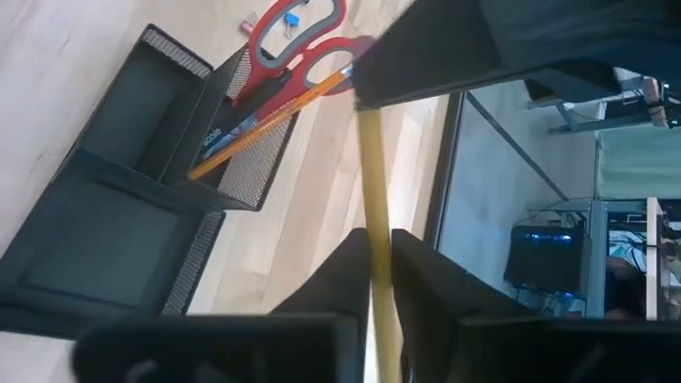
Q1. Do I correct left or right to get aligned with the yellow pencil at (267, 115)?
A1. left

